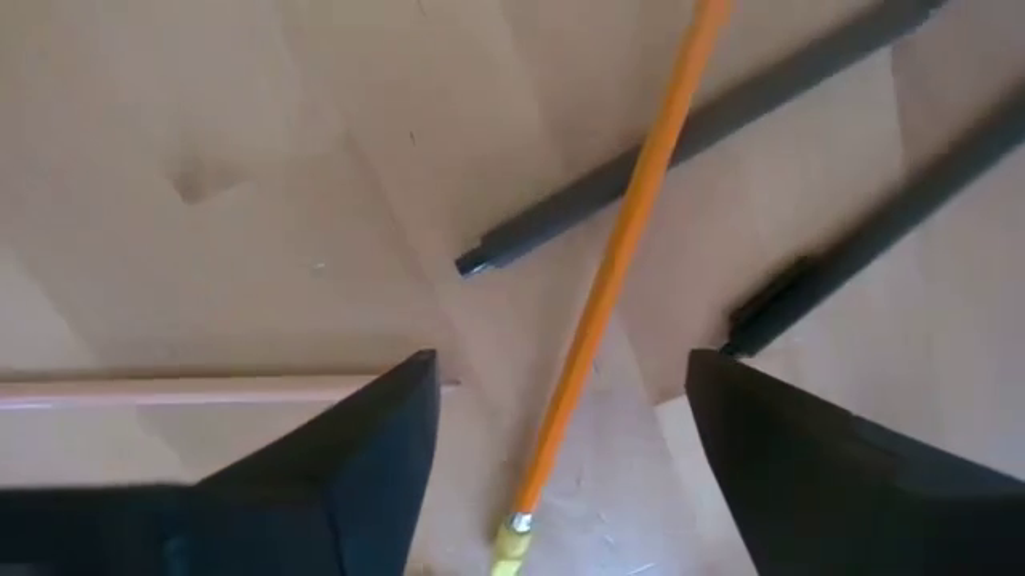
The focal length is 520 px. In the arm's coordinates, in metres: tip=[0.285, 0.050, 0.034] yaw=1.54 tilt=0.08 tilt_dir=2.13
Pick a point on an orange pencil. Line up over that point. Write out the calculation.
Orange pencil: at (617, 274)
Where the gripper would land: (535, 302)
Error right in the picture ≈ 0.020 m
Error up in the picture ≈ 0.013 m
Picture right, in the arm's axes = (cos(yaw), sin(yaw)) = (cos(1.54), sin(1.54)) = (0.031, 1.000)
Picture up, in the arm's axes = (-sin(yaw), cos(yaw)) = (-1.000, 0.031)
Move = error right × picture right + error up × picture up = 0.020 × (0.031, 1.000) + 0.013 × (-1.000, 0.031) = (-0.012, 0.020) m
Target = tip + move = (0.285, 0.050) + (-0.012, 0.020) = (0.273, 0.070) m
Distance to move = √((-0.012)² + 0.020²) = 0.023 m
Already lined up (within 0.02 m)? 0.023 ≥ 0.02, so no
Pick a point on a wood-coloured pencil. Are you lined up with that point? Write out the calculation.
Wood-coloured pencil: at (192, 389)
Where the gripper would land: (535, 302)
Error right in the picture ≈ -0.100 m
Error up in the picture ≈ -0.025 m
Picture right, in the arm's axes = (cos(yaw), sin(yaw)) = (cos(1.54), sin(1.54)) = (0.031, 1.000)
Picture up, in the arm's axes = (-sin(yaw), cos(yaw)) = (-1.000, 0.031)
Move = error right × picture right + error up × picture up = -0.100 × (0.031, 1.000) + (-0.025) × (-1.000, 0.031) = (0.022, -0.101) m
Target = tip + move = (0.285, 0.050) + (0.022, -0.101) = (0.307, -0.051) m
Distance to move = √(0.022² + (-0.101)²) = 0.103 m
Lined up (within 0.02 m)? 0.103 ≥ 0.02, so no
